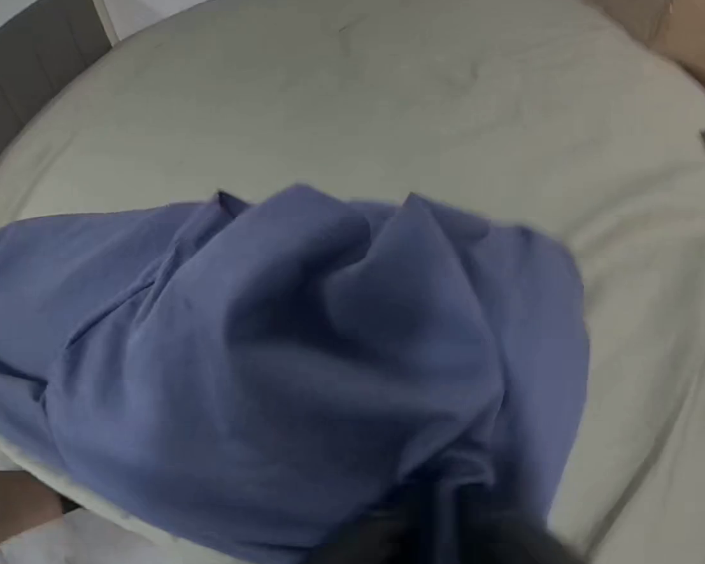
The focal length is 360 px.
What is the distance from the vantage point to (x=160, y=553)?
11.9cm

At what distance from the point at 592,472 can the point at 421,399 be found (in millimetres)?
77

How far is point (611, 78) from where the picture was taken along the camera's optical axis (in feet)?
0.909

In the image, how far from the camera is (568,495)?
0.341 feet

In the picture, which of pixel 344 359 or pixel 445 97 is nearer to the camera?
pixel 344 359

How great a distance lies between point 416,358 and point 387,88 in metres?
0.236

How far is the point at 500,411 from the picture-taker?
0.123m

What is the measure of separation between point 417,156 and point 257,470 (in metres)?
0.195

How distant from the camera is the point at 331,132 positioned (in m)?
0.250

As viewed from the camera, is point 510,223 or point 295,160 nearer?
point 510,223

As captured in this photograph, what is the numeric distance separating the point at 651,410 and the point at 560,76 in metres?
0.313

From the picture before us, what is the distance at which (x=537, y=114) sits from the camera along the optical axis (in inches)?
9.36

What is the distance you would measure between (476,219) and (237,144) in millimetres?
191

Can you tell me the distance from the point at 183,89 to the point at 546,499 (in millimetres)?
499

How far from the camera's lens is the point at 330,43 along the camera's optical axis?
14.37 inches

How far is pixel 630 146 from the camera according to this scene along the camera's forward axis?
21.1 centimetres

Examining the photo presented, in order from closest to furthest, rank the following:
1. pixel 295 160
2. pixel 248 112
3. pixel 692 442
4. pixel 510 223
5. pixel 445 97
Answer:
1. pixel 692 442
2. pixel 510 223
3. pixel 295 160
4. pixel 445 97
5. pixel 248 112

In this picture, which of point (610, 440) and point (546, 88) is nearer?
point (610, 440)

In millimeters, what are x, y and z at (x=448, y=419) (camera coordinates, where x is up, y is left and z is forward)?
(-50, -34, 121)

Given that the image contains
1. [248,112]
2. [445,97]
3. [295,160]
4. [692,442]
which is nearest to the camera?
[692,442]

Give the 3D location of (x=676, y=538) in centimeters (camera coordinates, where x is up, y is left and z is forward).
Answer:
(-10.4, -12.9, 7.9)

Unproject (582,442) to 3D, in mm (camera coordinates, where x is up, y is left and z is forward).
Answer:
(-63, -91, 114)

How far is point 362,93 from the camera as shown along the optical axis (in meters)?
0.277
